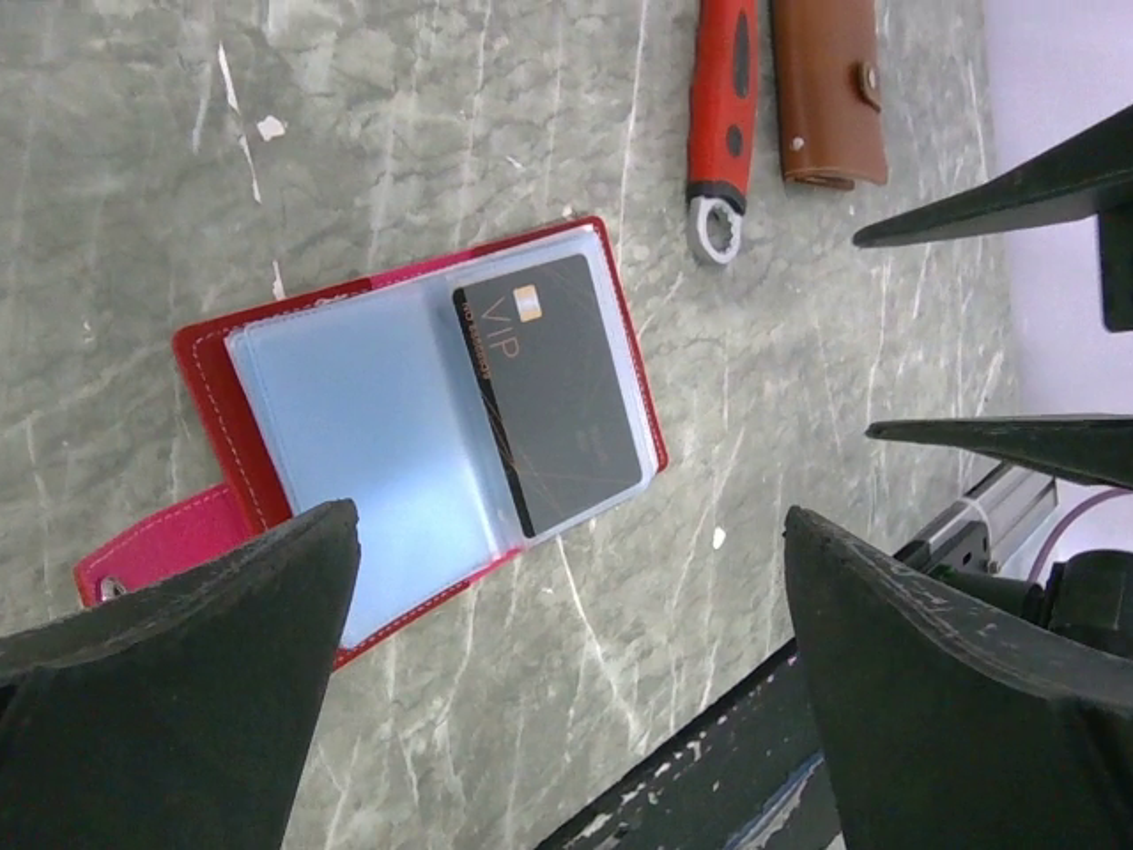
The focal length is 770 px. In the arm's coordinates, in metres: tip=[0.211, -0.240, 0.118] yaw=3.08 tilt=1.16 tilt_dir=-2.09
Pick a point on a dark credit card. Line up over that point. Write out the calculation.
Dark credit card: pixel (531, 310)
Spot straight below the gripper: (322, 506)
Offset right in the picture ≈ 0.058 m
Offset up in the picture ≈ 0.065 m
Picture right, in the arm's axes = (cos(yaw), sin(yaw)) = (cos(3.08), sin(3.08)) = (-0.998, 0.062)
Picture up, in the arm's axes = (-sin(yaw), cos(yaw)) = (-0.062, -0.998)
Move = offset right × picture right + offset up × picture up = 0.058 × (-0.998, 0.062) + 0.065 × (-0.062, -0.998) = (-0.062, -0.061) m
Goal = tip + move = (0.211, -0.240) + (-0.062, -0.061) = (0.149, -0.301) m
Distance to move = √((-0.062)² + (-0.061)²) = 0.087 m
Lined up before the move (within 0.02 m)? 0.087 ≥ 0.02, so no
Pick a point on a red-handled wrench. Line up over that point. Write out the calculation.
Red-handled wrench: pixel (724, 84)
Spot straight below the gripper: (322, 506)
Offset right in the picture ≈ 0.162 m
Offset up in the picture ≈ 0.183 m
Picture right, in the arm's axes = (cos(yaw), sin(yaw)) = (cos(3.08), sin(3.08)) = (-0.998, 0.062)
Picture up, in the arm's axes = (-sin(yaw), cos(yaw)) = (-0.062, -0.998)
Move = offset right × picture right + offset up × picture up = 0.162 × (-0.998, 0.062) + 0.183 × (-0.062, -0.998) = (-0.173, -0.173) m
Goal = tip + move = (0.211, -0.240) + (-0.173, -0.173) = (0.038, -0.413) m
Distance to move = √((-0.173)² + (-0.173)²) = 0.245 m
Lined up before the move (within 0.02 m)? 0.245 ≥ 0.02, so no
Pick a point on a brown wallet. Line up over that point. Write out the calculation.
Brown wallet: pixel (834, 158)
Spot straight below the gripper: (322, 506)
Offset right in the picture ≈ 0.247 m
Offset up in the picture ≈ 0.176 m
Picture right, in the arm's axes = (cos(yaw), sin(yaw)) = (cos(3.08), sin(3.08)) = (-0.998, 0.062)
Picture up, in the arm's axes = (-sin(yaw), cos(yaw)) = (-0.062, -0.998)
Move = offset right × picture right + offset up × picture up = 0.247 × (-0.998, 0.062) + 0.176 × (-0.062, -0.998) = (-0.257, -0.160) m
Goal = tip + move = (0.211, -0.240) + (-0.257, -0.160) = (-0.046, -0.400) m
Distance to move = √((-0.257)² + (-0.160)²) = 0.303 m
Lined up before the move (within 0.02 m)? 0.303 ≥ 0.02, so no
